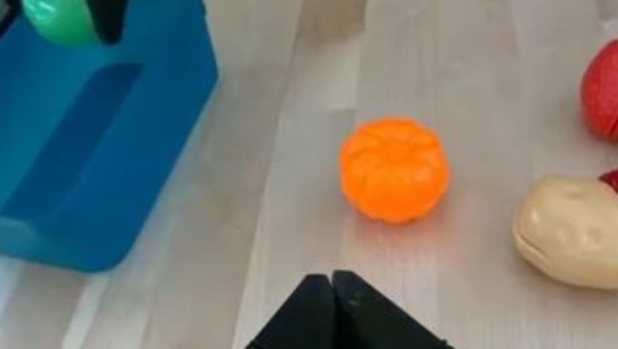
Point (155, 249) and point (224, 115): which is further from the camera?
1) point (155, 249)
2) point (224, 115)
2
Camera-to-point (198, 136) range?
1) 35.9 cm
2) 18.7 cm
1
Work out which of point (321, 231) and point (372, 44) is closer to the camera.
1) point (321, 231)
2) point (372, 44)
1
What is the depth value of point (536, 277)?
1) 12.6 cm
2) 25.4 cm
2
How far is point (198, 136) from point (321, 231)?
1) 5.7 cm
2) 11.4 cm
2
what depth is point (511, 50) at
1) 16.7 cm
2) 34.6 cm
2
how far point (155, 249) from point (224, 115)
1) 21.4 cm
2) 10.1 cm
2
